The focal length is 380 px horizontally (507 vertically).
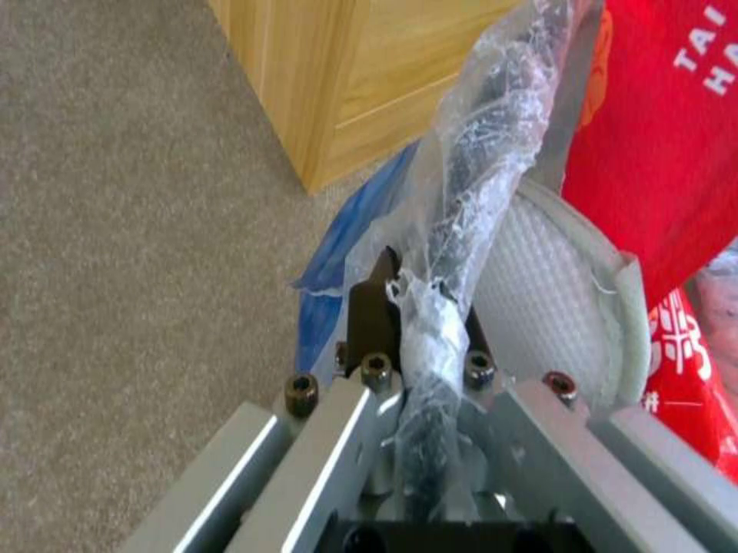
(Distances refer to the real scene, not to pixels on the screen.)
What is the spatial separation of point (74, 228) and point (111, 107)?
0.123 metres

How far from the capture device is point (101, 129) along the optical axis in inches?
16.19

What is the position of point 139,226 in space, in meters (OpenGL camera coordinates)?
(-0.240, 0.043, -0.391)

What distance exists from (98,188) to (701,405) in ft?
1.605

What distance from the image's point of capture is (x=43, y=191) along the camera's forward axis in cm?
37.0

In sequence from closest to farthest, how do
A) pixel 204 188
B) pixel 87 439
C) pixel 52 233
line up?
1. pixel 87 439
2. pixel 52 233
3. pixel 204 188

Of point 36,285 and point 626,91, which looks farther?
point 36,285

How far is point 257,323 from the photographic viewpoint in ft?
1.317

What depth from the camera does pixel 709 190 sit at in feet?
0.327

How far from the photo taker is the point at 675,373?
0.131 meters

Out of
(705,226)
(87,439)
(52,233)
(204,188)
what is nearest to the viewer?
(705,226)

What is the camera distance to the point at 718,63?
91 millimetres

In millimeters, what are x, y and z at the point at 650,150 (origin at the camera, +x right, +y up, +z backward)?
(80, 28, -104)

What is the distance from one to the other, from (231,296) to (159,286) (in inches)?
2.77

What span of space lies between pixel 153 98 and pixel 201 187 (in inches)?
4.24

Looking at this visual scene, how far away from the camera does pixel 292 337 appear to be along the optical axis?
16.13 inches

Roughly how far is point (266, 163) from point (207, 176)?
0.071m

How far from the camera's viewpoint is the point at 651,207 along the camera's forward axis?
0.108 metres

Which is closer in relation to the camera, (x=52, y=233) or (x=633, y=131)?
(x=633, y=131)

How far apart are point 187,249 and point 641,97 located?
403mm

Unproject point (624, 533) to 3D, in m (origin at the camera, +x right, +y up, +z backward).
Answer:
(0.042, -0.031, -0.060)

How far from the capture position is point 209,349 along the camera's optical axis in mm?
376

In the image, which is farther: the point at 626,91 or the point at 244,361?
the point at 244,361
